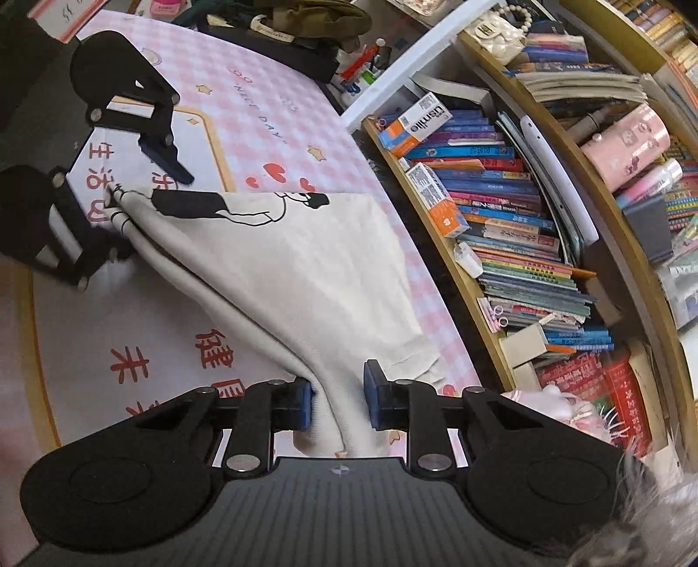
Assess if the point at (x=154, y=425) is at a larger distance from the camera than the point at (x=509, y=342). no
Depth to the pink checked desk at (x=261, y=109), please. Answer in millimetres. 429 mm
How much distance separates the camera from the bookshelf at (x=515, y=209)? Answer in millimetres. 491 mm
